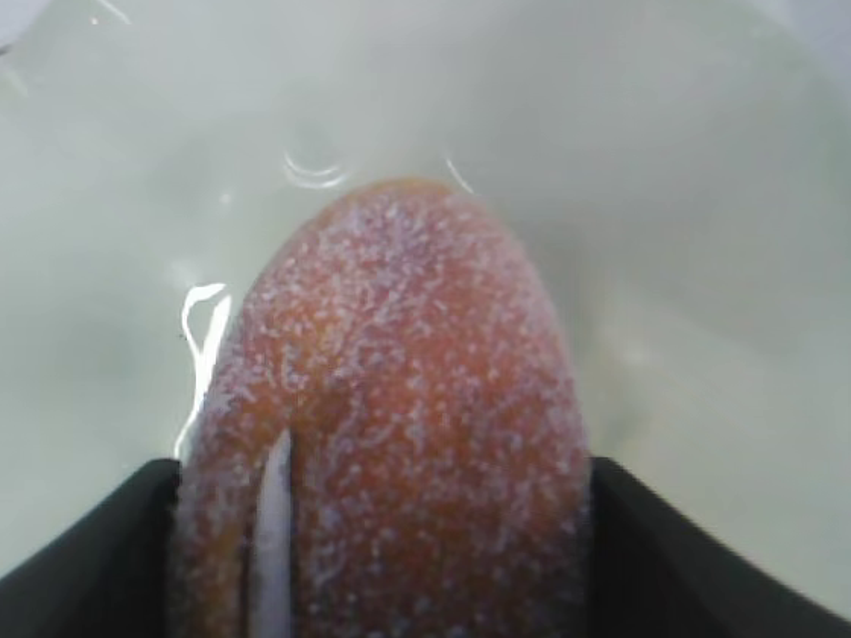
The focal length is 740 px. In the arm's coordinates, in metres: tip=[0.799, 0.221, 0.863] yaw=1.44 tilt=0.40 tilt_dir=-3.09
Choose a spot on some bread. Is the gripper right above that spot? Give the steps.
Bread: pixel (392, 339)
Where the gripper would land: (380, 512)
Offset right in the picture ≈ 0.002 m
Offset up in the picture ≈ 0.029 m
Picture right, in the arm's axes = (cos(yaw), sin(yaw)) = (cos(1.44), sin(1.44)) = (0.130, 0.991)
Picture up, in the arm's axes = (-sin(yaw), cos(yaw)) = (-0.991, 0.130)
Move = offset right × picture right + offset up × picture up = 0.002 × (0.130, 0.991) + 0.029 × (-0.991, 0.130) = (-0.028, 0.006) m
Target = tip + move = (0.799, 0.221) + (-0.028, 0.006) = (0.771, 0.227) m
Distance to move = √((-0.028)² + 0.006²) = 0.029 m
Lined up (within 0.02 m)? 0.029 ≥ 0.02, so no
